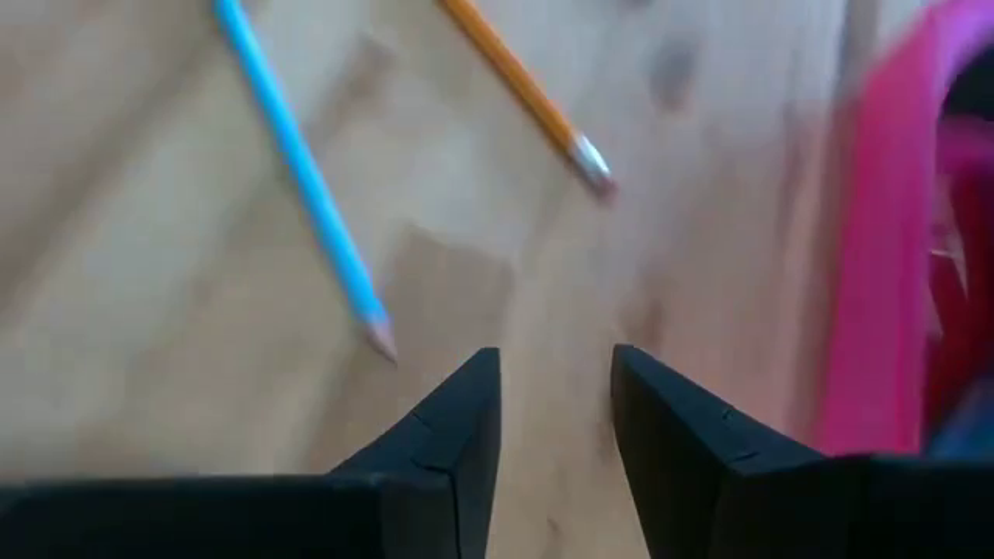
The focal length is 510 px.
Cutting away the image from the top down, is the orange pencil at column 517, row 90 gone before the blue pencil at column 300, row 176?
yes
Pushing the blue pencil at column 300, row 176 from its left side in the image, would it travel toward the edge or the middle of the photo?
the middle
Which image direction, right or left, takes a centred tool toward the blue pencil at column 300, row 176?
left
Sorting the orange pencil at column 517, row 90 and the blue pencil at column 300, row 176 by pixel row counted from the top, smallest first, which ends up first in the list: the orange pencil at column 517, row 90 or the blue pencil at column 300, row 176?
the orange pencil
